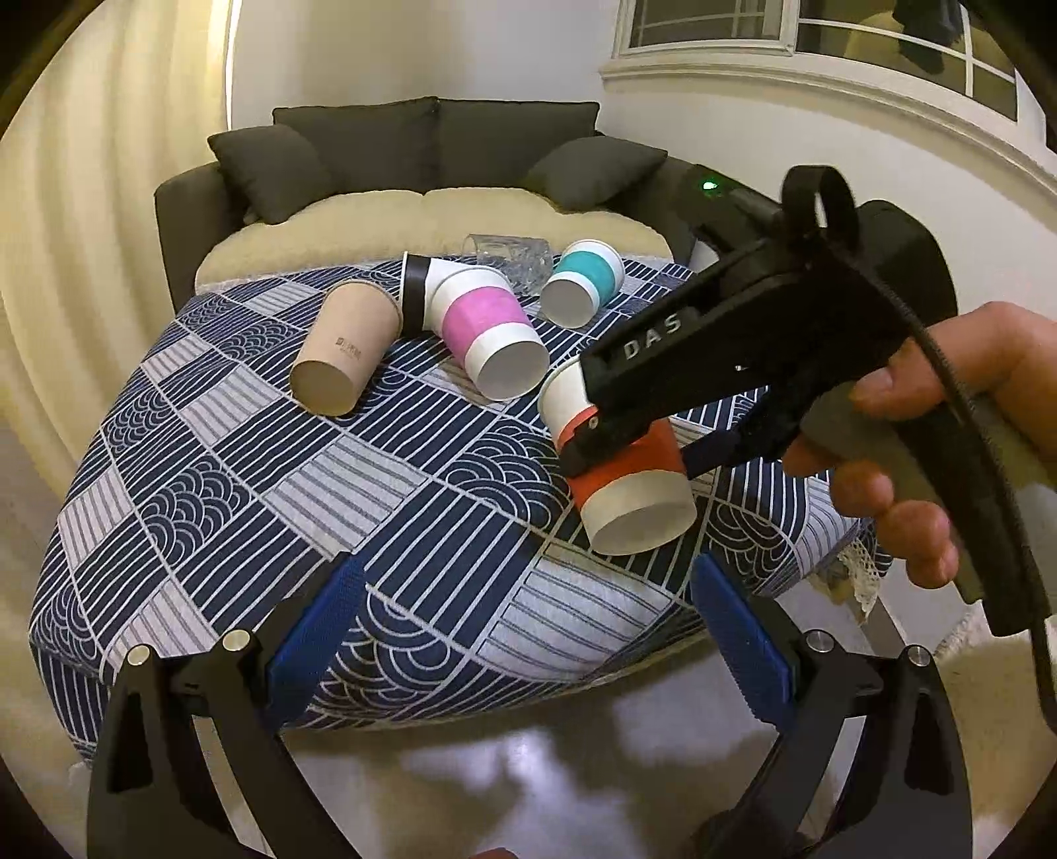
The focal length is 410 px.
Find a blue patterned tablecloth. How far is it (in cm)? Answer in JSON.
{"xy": [331, 476], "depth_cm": 22.0}
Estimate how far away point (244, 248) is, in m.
0.63
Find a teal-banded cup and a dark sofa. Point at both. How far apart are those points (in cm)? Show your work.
Teal-banded cup: pixel (585, 281), depth: about 35.2 cm
Dark sofa: pixel (437, 152), depth: about 102.7 cm
Gap in the image plane: about 83.8 cm
Depth gap = 102.7 - 35.2 = 67.5 cm
Distance = sqrt(gap in the image plane^2 + depth gap^2) = sqrt(83.8^2 + 67.5^2) = 107.6 cm
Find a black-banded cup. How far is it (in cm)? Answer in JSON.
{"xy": [417, 288], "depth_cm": 30.3}
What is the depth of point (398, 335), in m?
0.31
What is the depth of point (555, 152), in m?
0.97
